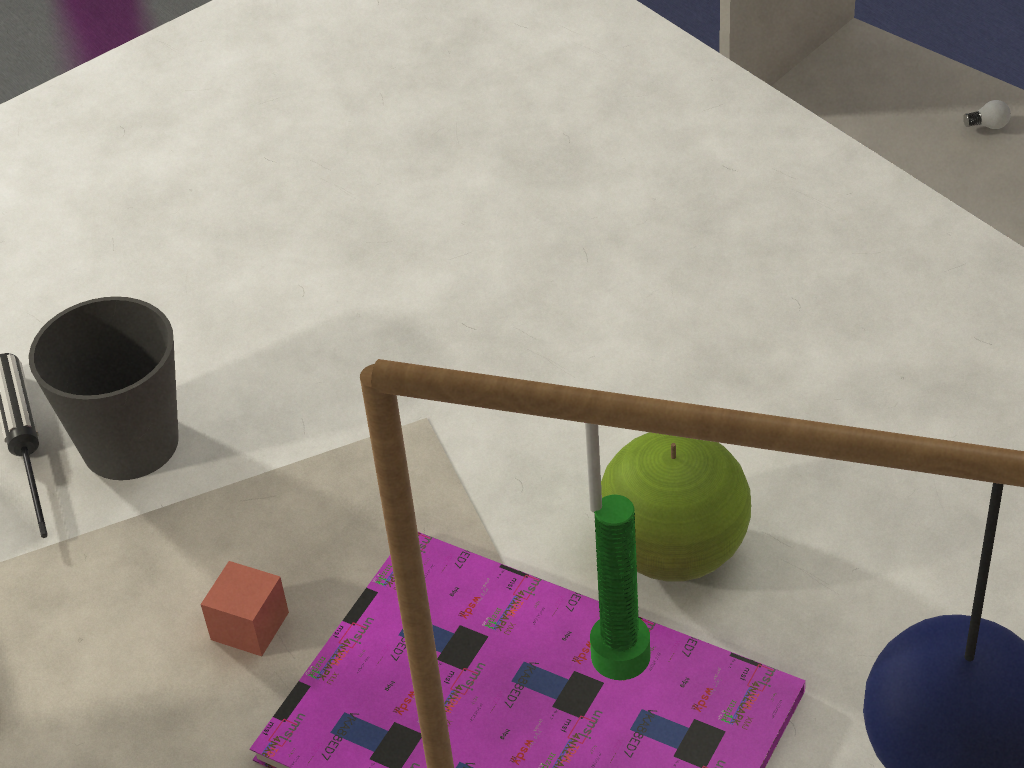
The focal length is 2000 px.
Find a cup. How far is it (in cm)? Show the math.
Pixel: (108, 363)
Opposite edges: (98, 298), (107, 478)
Size in pixels = sqrt((107 - 98)**2 + (478 - 298)**2) = 180 px
True size ~ 10.6 cm
Depth = focal length * true size / size in pixels = 2000 * 10.6 / 180 = 117.8 cm
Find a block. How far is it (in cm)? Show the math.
Pixel: (245, 608)
Opposite edges: (206, 595), (283, 620)
Size in pixels = sqrt((283 - 206)**2 + (620 - 595)**2) = 81 px
True size ~ 4.6 cm
Depth = focal length * true size / size in pixels = 2000 * 4.6 / 81 = 113.6 cm
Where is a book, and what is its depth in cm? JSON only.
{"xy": [521, 685], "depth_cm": 104.6}
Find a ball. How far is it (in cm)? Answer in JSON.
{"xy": [947, 697], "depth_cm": 57.8}
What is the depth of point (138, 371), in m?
1.199
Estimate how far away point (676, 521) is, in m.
1.049
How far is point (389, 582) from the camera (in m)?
1.099
